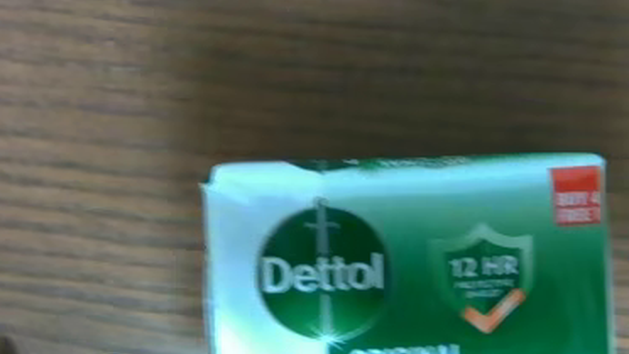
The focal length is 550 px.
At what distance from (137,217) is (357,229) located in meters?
0.062

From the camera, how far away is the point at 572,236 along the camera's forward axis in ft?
0.359

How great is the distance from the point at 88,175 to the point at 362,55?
0.075 m

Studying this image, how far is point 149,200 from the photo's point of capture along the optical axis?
145 millimetres

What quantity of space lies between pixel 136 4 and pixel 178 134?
0.112 ft

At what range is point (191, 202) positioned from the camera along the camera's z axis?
144 mm

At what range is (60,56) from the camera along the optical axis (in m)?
0.147

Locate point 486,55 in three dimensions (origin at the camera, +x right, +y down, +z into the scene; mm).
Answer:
(44, -31, 137)

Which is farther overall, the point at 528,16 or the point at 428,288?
the point at 528,16

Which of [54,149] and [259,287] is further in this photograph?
[54,149]

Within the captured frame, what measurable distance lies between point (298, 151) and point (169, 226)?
3.7cm

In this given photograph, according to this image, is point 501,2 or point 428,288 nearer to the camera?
point 428,288

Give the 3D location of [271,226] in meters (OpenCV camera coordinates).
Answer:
(-0.008, 0.010, 0.114)

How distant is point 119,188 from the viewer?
0.145 metres

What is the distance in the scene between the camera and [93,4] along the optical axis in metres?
0.146

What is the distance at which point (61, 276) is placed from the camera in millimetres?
147

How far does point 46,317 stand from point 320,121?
0.085 meters

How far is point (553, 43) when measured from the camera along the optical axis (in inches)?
5.35

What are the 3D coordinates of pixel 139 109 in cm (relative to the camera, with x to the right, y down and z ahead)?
(-4.3, -1.7, 14.5)

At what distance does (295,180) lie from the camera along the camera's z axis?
0.116m

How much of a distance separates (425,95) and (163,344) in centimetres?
9.2
